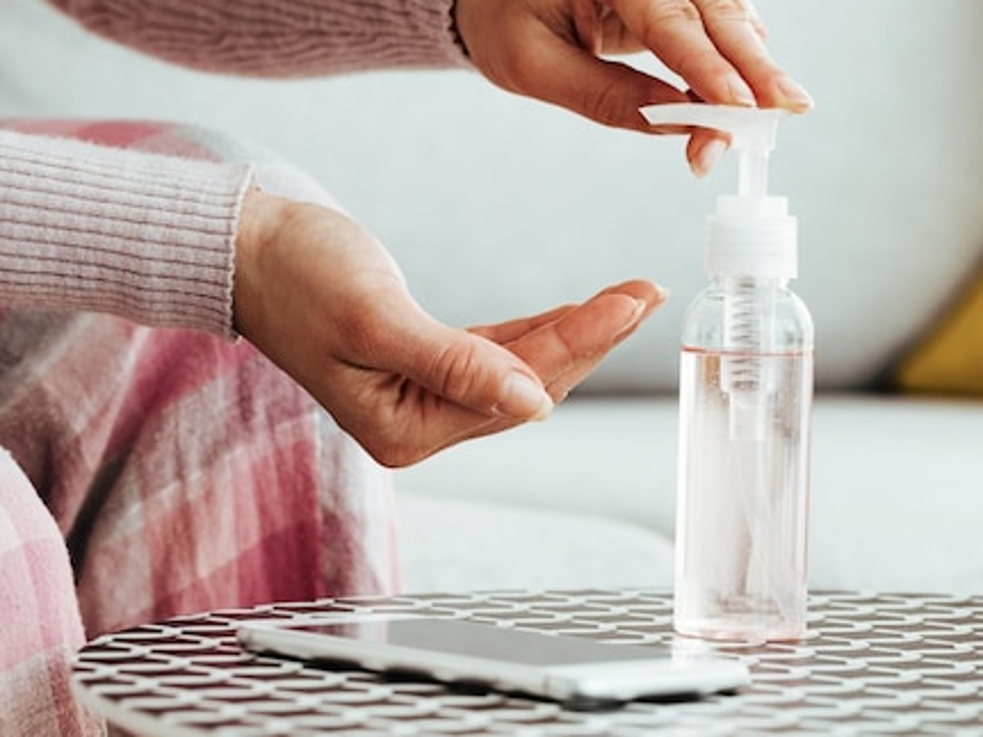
> gripper aperture needed for the white pump dispenser at pixel [742, 405] in centimeters? A rough figure will do.
roughly 4 centimeters
> How far does the camera sit from the pump nozzle at pixel [751, 208] in centimeters? A rough figure will do.
roughly 94 centimeters
> Measure the white pump dispenser at pixel [742, 405] for me, longest side. Report lengths in centimeters. A rough figure will do.
roughly 16 centimeters
> Checking: how far is the white pump dispenser at pixel [742, 405] from the pump nozzle at pixel [751, 208] in centimeters? A rough figure will do.
roughly 6 centimeters
